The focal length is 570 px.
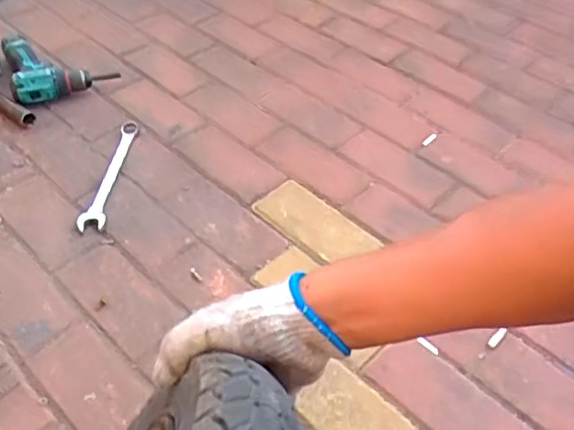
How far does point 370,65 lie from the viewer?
1199 millimetres

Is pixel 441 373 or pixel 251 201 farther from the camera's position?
pixel 251 201

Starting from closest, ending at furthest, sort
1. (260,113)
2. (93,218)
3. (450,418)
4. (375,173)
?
(450,418)
(93,218)
(375,173)
(260,113)

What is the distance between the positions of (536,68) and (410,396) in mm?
781

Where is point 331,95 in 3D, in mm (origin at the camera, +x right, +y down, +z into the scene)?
(84, -229, 1105)

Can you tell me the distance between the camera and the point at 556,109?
1.08m

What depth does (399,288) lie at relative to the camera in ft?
1.28

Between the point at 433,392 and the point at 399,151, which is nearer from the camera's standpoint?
the point at 433,392

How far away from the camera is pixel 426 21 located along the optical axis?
1301mm

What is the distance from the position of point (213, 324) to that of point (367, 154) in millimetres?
642

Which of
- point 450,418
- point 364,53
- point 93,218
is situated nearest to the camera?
point 450,418

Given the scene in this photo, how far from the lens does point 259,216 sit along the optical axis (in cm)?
89.4

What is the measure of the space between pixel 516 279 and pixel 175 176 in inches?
26.24

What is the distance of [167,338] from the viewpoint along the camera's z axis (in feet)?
1.35

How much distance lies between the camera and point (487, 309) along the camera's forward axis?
1.290 feet

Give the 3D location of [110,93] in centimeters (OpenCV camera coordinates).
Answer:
(-34.4, -23.7, 110.1)

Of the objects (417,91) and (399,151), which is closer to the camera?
(399,151)

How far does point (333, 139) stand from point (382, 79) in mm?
219

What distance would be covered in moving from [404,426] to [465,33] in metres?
0.94

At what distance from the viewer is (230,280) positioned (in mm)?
806

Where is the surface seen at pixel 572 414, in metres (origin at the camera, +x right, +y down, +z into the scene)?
(0.339, 0.238, 0.701)

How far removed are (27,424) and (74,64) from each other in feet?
2.54

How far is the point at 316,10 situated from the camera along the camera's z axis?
136.7 cm
